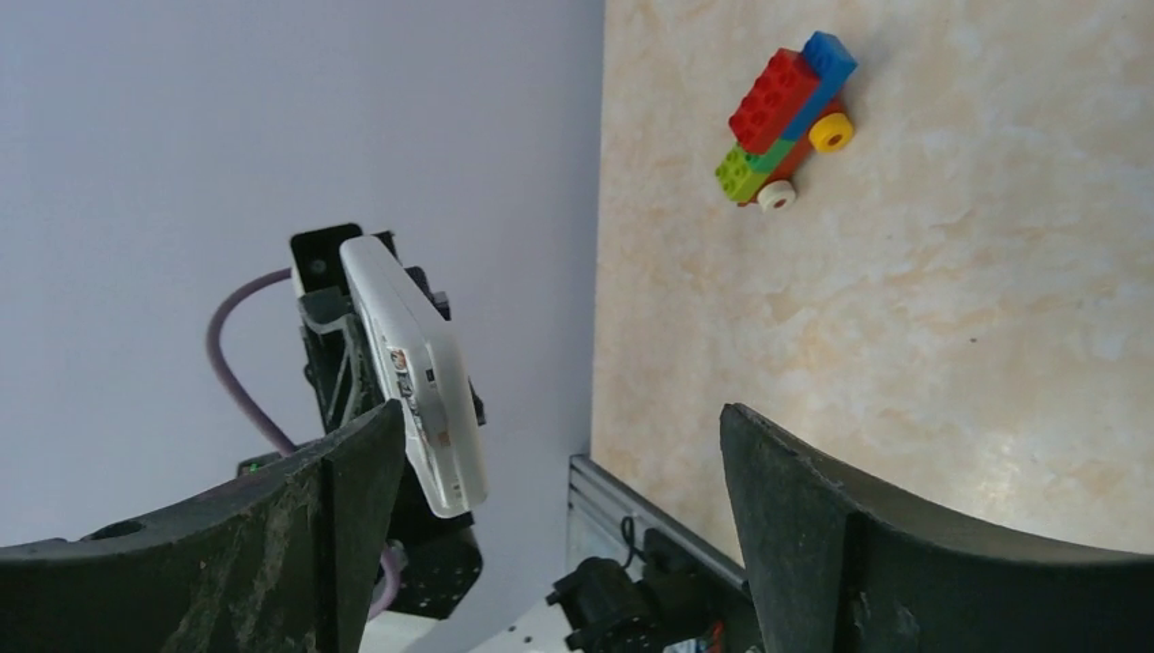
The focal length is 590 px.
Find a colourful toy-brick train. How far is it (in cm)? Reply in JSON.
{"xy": [787, 121], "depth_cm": 40.6}
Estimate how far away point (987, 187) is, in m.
0.34
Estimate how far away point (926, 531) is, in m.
0.07
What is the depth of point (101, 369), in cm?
59.9
